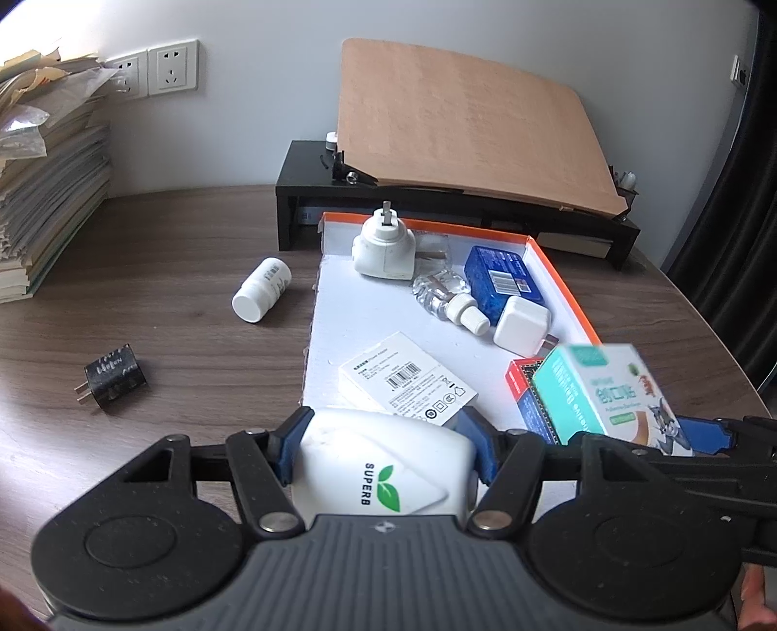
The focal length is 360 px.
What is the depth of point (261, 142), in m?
0.469
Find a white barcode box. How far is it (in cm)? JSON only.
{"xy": [408, 383], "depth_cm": 22.9}
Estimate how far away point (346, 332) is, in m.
0.293
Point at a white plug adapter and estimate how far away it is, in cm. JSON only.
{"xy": [383, 247], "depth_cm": 31.1}
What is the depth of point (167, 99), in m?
0.386
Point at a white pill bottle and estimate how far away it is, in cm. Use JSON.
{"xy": [262, 288], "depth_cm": 28.0}
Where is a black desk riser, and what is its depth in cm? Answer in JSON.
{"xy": [301, 193], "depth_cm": 33.2}
